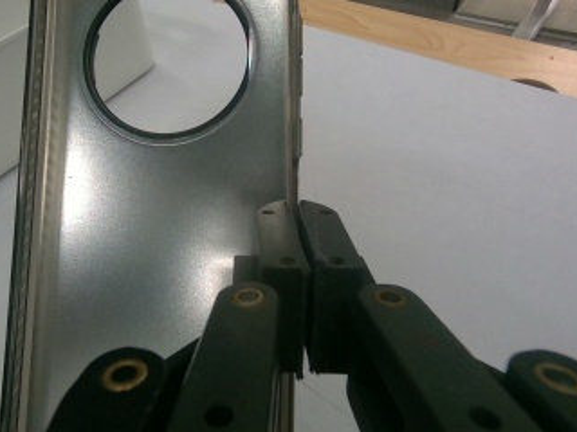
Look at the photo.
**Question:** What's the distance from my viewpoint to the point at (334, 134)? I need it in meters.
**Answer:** ~0.318 m

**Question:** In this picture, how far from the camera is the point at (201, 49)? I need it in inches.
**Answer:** ~15.8 in

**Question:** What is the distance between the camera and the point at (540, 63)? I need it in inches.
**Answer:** ~15.2 in

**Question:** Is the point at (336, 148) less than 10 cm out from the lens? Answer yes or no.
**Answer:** no

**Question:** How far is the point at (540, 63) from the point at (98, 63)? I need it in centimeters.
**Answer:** ~40.6 cm

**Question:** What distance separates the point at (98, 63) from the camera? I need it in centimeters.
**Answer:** ~32.9 cm

